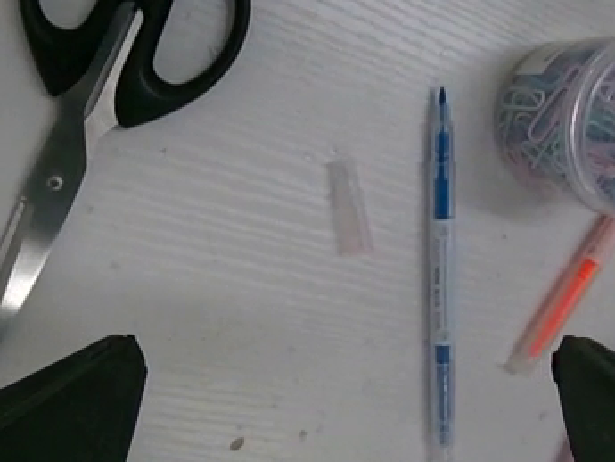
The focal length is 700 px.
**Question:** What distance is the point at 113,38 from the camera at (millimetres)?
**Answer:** Depth: 214 millimetres.

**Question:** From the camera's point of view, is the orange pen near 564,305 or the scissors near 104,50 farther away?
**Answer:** The orange pen is farther.

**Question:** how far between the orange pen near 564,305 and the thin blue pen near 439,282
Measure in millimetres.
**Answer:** My estimate is 57 millimetres.

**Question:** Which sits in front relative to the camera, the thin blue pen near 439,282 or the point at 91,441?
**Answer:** Looks like the point at 91,441.

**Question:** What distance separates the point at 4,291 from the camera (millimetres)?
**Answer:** Approximately 224 millimetres.

